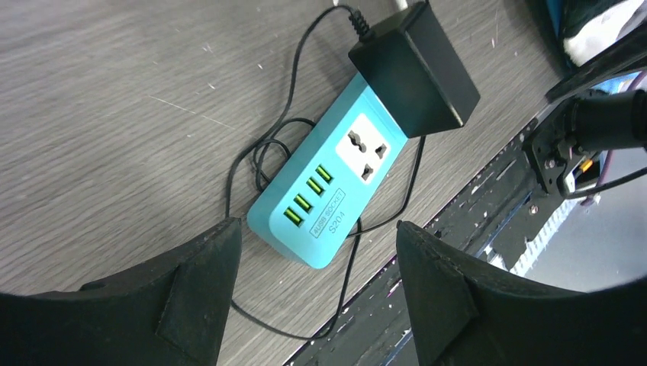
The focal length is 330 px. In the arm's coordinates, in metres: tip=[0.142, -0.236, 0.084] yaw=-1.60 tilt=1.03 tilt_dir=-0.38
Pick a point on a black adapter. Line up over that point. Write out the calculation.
Black adapter: pixel (407, 62)
Spot straight below the gripper: (288, 221)
Offset right in the picture: about 0.053 m
Offset up in the picture: about 0.087 m
Picture right, in the arm's axes = (cos(yaw), sin(yaw)) = (cos(-1.60), sin(-1.60)) = (-0.029, -1.000)
Picture up, in the arm's axes = (-sin(yaw), cos(yaw)) = (1.000, -0.029)
Move = offset right * picture right + offset up * picture up = 0.053 * (-0.029, -1.000) + 0.087 * (1.000, -0.029) = (0.085, -0.056) m
Goal = tip + move = (0.142, -0.236) + (0.085, -0.056) = (0.227, -0.292) m
Length of the move = sqrt(0.085^2 + (-0.056)^2) = 0.102 m
Lined up to begin with (within 0.02 m)? 0.102 >= 0.02, so no
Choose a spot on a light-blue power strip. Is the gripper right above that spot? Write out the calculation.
Light-blue power strip: pixel (306, 210)
Spot straight below the gripper: (288, 221)
Offset right in the picture: about 0.012 m
Offset up in the picture: about 0.006 m
Picture right, in the arm's axes = (cos(yaw), sin(yaw)) = (cos(-1.60), sin(-1.60)) = (-0.029, -1.000)
Picture up, in the arm's axes = (-sin(yaw), cos(yaw)) = (1.000, -0.029)
Move = offset right * picture right + offset up * picture up = 0.012 * (-0.029, -1.000) + 0.006 * (1.000, -0.029) = (0.006, -0.012) m
Goal = tip + move = (0.142, -0.236) + (0.006, -0.012) = (0.148, -0.248) m
Length of the move = sqrt(0.006^2 + (-0.012)^2) = 0.013 m
Lined up (within 0.02 m)? 0.013 < 0.02, so yes
